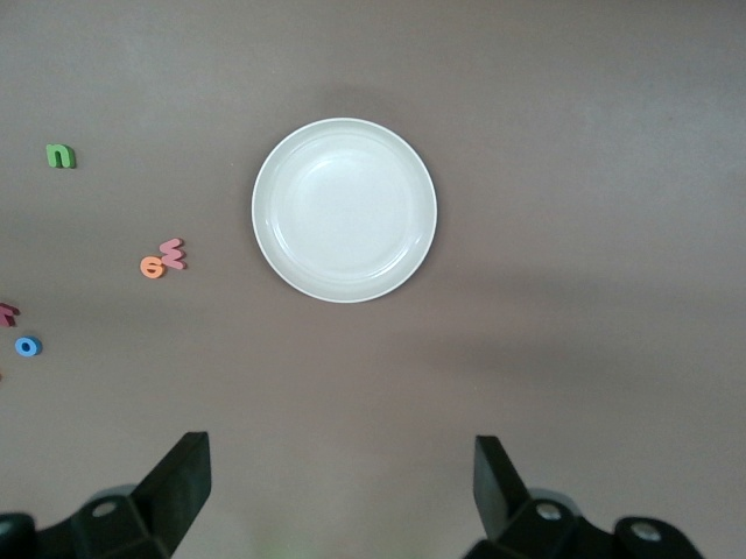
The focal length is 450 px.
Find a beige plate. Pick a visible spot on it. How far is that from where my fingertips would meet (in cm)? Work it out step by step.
Where the fingertips would meet: pixel (346, 445), depth: about 16.4 cm
Beige plate: pixel (343, 210), depth: about 50.4 cm
Forward = object depth - fingertip depth = 50.4 - 16.4 = 34.0 cm
Right of the fingertips: about -2.6 cm
Down from the fingertips: about -13.9 cm
Straight-line distance = sqrt(forward^2 + right^2 + down^2) = sqrt(34.0^2 + (-2.6)^2 + (-13.9)^2) = 36.8 cm
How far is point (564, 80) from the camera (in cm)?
47.5
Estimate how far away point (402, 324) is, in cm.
54.1
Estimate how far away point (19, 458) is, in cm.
58.6
